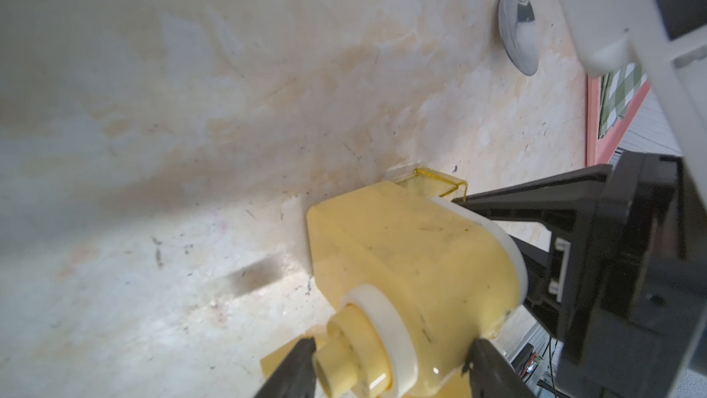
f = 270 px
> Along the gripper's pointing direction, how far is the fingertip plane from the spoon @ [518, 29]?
14.0 cm
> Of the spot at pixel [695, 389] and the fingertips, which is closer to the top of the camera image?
the fingertips
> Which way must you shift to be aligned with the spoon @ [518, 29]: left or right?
right
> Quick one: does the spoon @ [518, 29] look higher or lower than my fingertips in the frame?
higher
